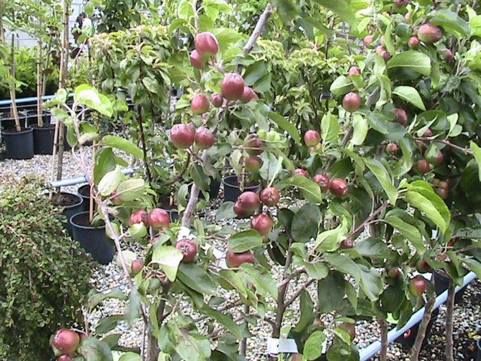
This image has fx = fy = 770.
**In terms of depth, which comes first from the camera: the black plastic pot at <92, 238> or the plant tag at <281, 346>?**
plant tag

